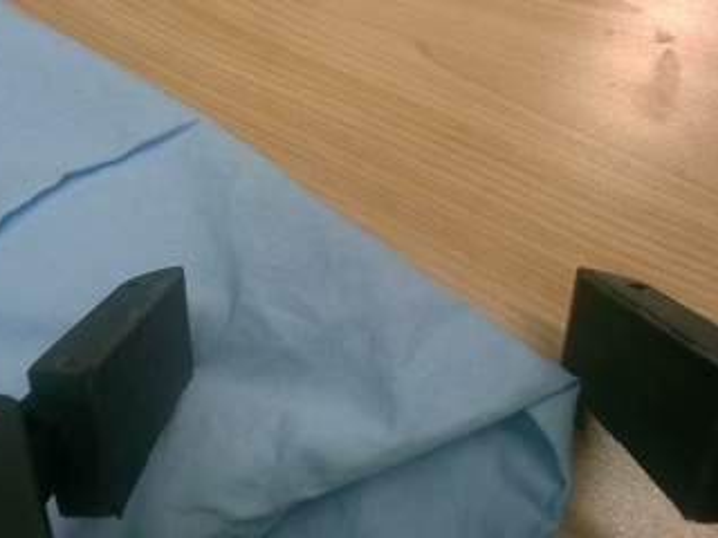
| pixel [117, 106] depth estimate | 13.0 centimetres. |
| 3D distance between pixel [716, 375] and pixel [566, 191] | 7.4 centimetres. |
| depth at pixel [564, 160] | 13.3 centimetres. |
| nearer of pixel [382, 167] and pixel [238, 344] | Pixel [238, 344]. |
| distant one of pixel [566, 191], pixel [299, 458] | Pixel [566, 191]. |
